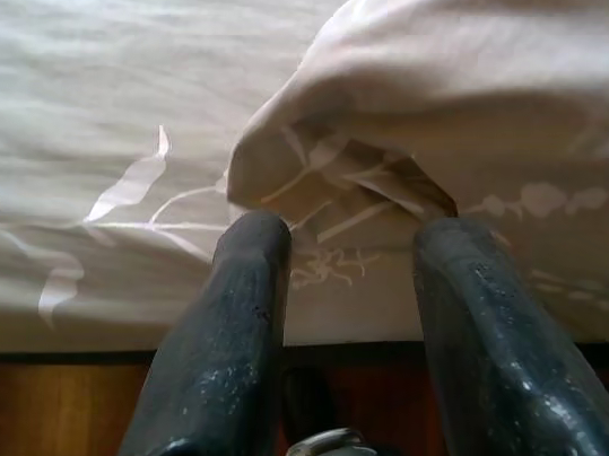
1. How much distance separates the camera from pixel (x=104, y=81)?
27.1 cm
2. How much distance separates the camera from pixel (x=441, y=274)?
7.9 cm
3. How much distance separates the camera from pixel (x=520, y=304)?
6.5 cm
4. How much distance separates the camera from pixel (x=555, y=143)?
13.9 cm
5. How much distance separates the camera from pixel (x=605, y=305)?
21.0 cm
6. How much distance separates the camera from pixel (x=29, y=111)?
27.1 cm
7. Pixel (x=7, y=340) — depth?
29.0 cm
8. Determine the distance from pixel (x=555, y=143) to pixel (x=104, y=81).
24.4 cm
